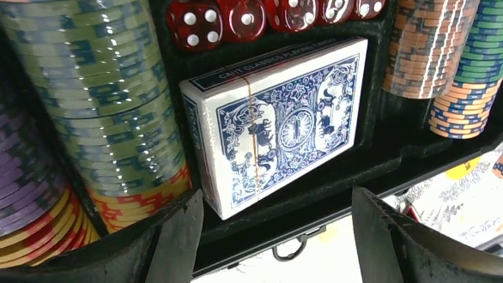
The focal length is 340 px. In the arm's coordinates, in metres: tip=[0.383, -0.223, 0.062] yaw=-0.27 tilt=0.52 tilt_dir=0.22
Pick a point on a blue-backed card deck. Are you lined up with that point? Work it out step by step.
Blue-backed card deck: at (271, 115)
Spot straight below the gripper: (262, 179)
Error right in the image ≈ 0.007 m
Error up in the image ≈ 0.031 m
Image right, in the arm's axes = (cos(yaw), sin(yaw)) = (cos(-0.27), sin(-0.27)) = (0.964, -0.267)
Image up, in the arm's axes = (-sin(yaw), cos(yaw)) = (0.267, 0.964)
Move = error right × image right + error up × image up = 0.007 × (0.964, -0.267) + 0.031 × (0.267, 0.964) = (0.015, 0.028) m
Goal = tip + move = (0.383, -0.223) + (0.015, 0.028) = (0.398, -0.195) m
Length of the move = √(0.015² + 0.028²) = 0.032 m
Lined up (within 0.02 m)? 0.032 ≥ 0.02, so no
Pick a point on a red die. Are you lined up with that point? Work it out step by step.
Red die: at (290, 1)
Spot straight below the gripper: (262, 179)
Error right in the image ≈ 0.020 m
Error up in the image ≈ 0.074 m
Image right, in the arm's axes = (cos(yaw), sin(yaw)) = (cos(-0.27), sin(-0.27)) = (0.964, -0.267)
Image up, in the arm's axes = (-sin(yaw), cos(yaw)) = (0.267, 0.964)
Move = error right × image right + error up × image up = 0.020 × (0.964, -0.267) + 0.074 × (0.267, 0.964) = (0.039, 0.066) m
Goal = tip + move = (0.383, -0.223) + (0.039, 0.066) = (0.422, -0.157) m
Length of the move = √(0.039² + 0.066²) = 0.077 m
Lined up (within 0.02 m)? 0.077 ≥ 0.02, so no
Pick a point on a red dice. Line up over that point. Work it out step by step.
Red dice: at (195, 23)
Spot straight below the gripper: (262, 179)
Error right in the image ≈ -0.019 m
Error up in the image ≈ 0.071 m
Image right, in the arm's axes = (cos(yaw), sin(yaw)) = (cos(-0.27), sin(-0.27)) = (0.964, -0.267)
Image up, in the arm's axes = (-sin(yaw), cos(yaw)) = (0.267, 0.964)
Move = error right × image right + error up × image up = -0.019 × (0.964, -0.267) + 0.071 × (0.267, 0.964) = (0.001, 0.074) m
Goal = tip + move = (0.383, -0.223) + (0.001, 0.074) = (0.384, -0.149) m
Length of the move = √(0.001² + 0.074²) = 0.074 m
Lined up already (within 0.02 m)? 0.074 ≥ 0.02, so no
